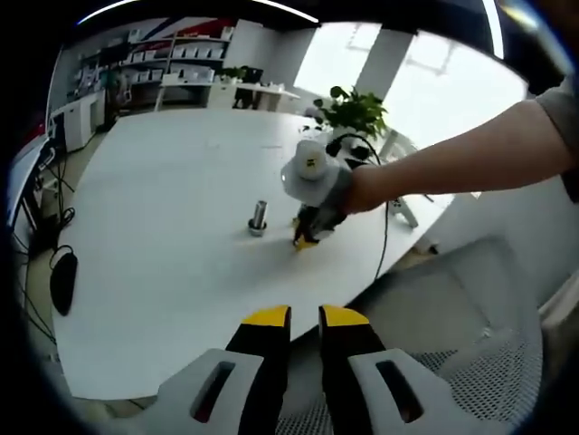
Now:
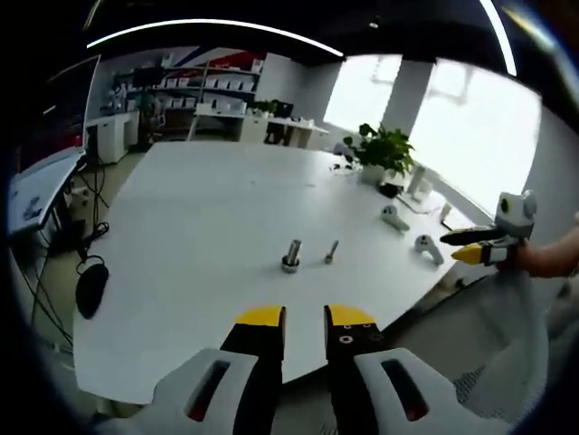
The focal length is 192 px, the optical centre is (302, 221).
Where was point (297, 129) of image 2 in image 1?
[266, 93]
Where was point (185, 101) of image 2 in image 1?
[151, 74]
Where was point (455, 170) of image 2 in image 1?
[429, 138]
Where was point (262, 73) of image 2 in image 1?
[232, 40]
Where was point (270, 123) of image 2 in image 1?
[238, 89]
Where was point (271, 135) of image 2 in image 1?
[240, 101]
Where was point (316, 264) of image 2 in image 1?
[283, 227]
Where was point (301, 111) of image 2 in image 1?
[271, 76]
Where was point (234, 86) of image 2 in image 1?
[203, 54]
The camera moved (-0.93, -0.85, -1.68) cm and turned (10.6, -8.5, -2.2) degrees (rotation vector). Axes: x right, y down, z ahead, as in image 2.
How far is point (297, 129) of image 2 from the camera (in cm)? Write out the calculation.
Same point in image 1: (266, 93)
Lens distortion: too large to triangulate
Depth by eye ≈ 338.0 cm
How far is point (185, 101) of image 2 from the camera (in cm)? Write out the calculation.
Same point in image 1: (151, 74)
Lens distortion: too large to triangulate
Depth by eye ≈ 354.3 cm
